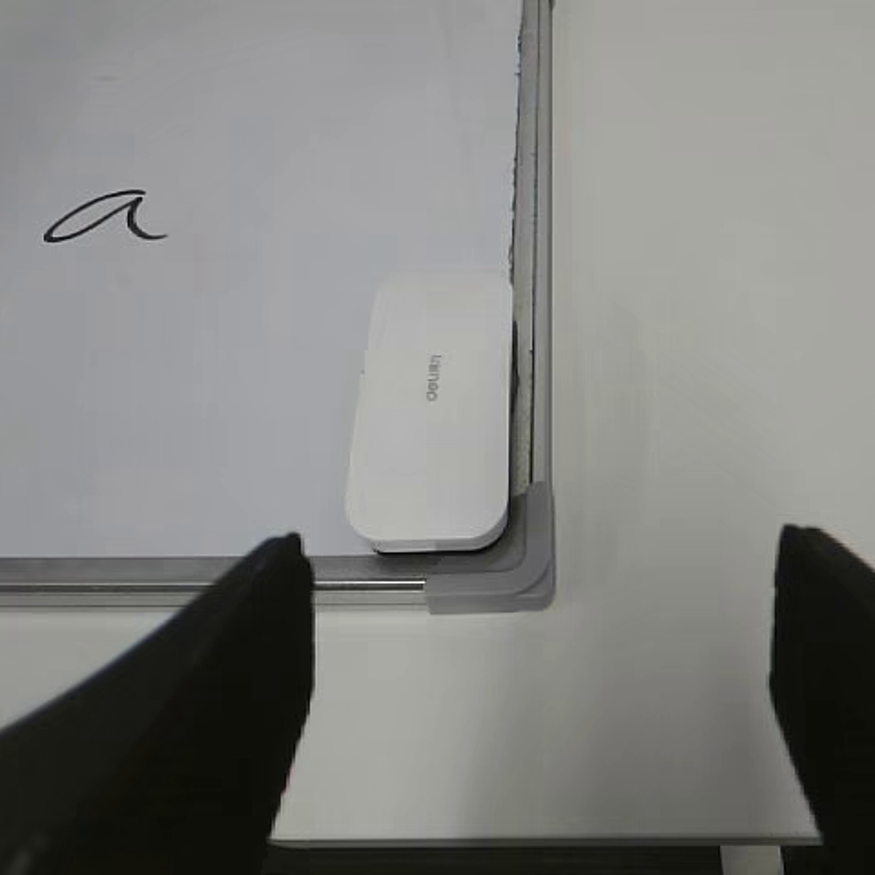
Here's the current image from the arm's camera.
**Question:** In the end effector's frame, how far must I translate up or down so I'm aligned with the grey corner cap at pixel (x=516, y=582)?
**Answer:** Move 12.1 cm down.

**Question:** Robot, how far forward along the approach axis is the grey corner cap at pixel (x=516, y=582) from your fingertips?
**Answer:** It's 17.0 cm.

